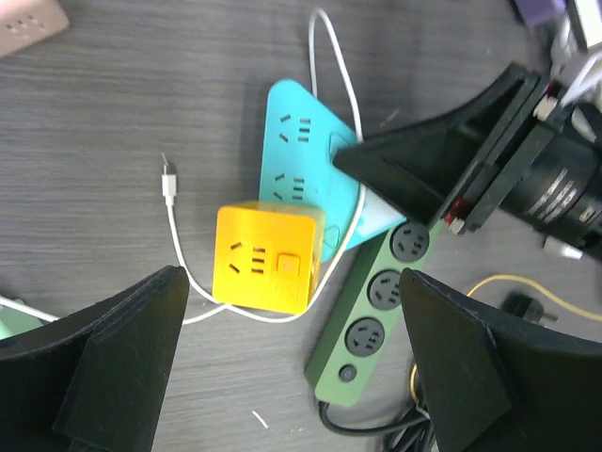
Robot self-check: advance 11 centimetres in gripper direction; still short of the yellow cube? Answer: no
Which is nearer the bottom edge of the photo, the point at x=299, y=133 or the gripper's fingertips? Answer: the gripper's fingertips
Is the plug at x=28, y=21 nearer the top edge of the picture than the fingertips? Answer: yes
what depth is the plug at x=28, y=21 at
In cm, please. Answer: 21.0 centimetres
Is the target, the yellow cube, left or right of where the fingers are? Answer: left
